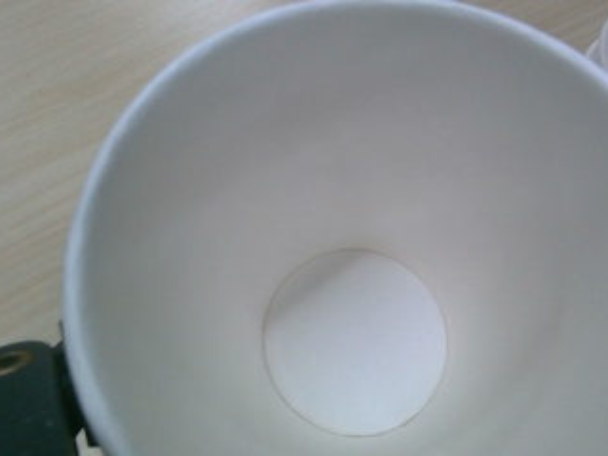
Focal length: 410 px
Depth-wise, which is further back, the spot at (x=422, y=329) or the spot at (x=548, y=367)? spot at (x=422, y=329)
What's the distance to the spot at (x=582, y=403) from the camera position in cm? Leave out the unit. 7.1
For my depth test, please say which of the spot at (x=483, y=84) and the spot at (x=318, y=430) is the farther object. spot at (x=318, y=430)
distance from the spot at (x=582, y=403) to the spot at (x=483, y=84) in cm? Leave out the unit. 6.2
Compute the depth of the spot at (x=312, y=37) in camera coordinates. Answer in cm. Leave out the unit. 7.8
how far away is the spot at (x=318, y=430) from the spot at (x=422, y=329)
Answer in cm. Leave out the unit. 4.3
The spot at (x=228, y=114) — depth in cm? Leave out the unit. 8.3
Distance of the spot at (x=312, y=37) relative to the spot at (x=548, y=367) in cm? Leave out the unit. 8.1
